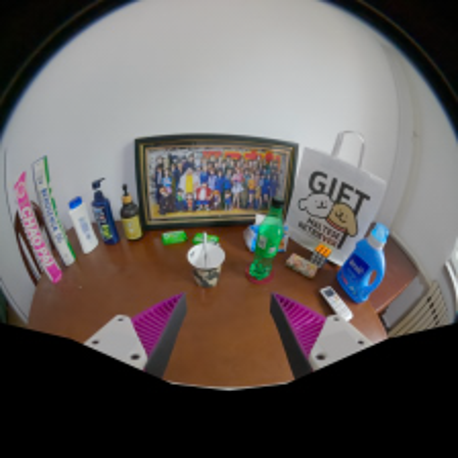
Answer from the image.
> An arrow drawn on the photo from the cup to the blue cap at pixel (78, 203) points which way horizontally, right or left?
left
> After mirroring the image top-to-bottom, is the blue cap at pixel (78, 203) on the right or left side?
left
